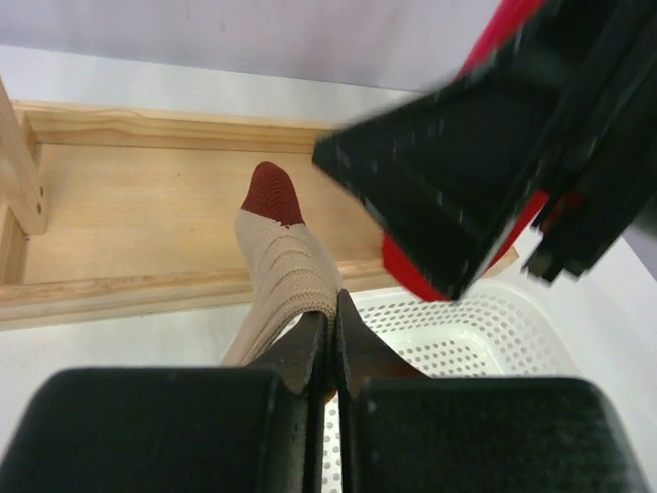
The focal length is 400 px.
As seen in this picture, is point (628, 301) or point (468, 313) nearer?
point (468, 313)

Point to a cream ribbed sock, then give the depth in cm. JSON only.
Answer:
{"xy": [287, 272], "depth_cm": 14.9}

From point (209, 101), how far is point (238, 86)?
2.46 inches

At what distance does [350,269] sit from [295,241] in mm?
269

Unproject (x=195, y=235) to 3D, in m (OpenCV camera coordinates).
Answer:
(-0.153, -0.014, 0.443)

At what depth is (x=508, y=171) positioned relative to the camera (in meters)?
0.105

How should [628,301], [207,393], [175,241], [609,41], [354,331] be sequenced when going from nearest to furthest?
[207,393] < [609,41] < [354,331] < [175,241] < [628,301]

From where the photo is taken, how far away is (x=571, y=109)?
8.7 cm

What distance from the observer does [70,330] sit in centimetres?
35.3

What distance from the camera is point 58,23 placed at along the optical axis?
528mm

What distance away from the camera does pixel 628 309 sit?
24.14 inches

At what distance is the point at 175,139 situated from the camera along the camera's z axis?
488 mm

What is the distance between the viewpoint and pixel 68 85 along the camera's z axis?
51.2 centimetres

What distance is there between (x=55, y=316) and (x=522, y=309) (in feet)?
1.494

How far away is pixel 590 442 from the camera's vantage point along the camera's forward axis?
0.101ft

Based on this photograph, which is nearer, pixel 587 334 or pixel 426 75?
pixel 587 334

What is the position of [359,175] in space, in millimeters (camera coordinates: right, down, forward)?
(9, -26, 142)

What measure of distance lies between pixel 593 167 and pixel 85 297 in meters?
0.361
